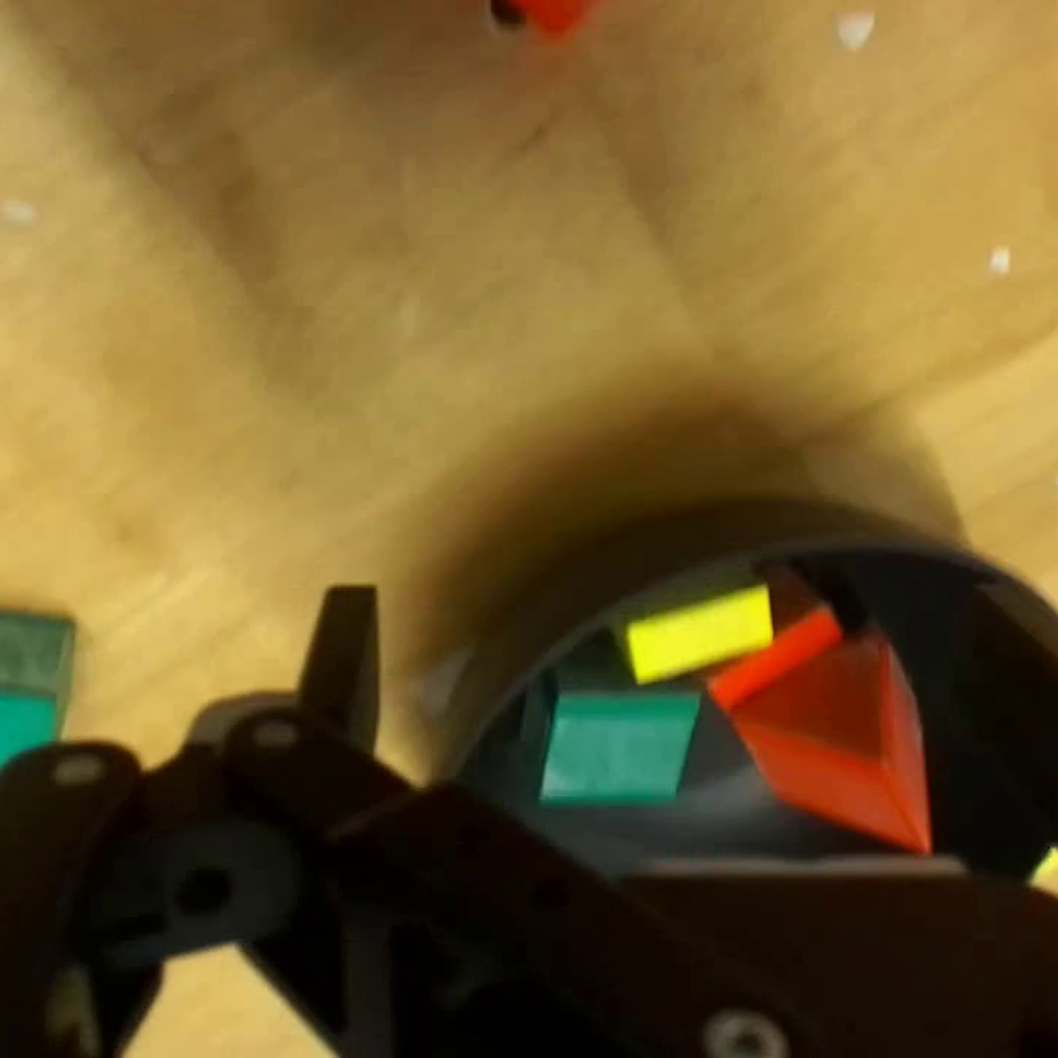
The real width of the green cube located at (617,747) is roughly 3.9 cm.
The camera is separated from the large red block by 26.8 cm.
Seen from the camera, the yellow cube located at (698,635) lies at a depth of 26.9 cm.
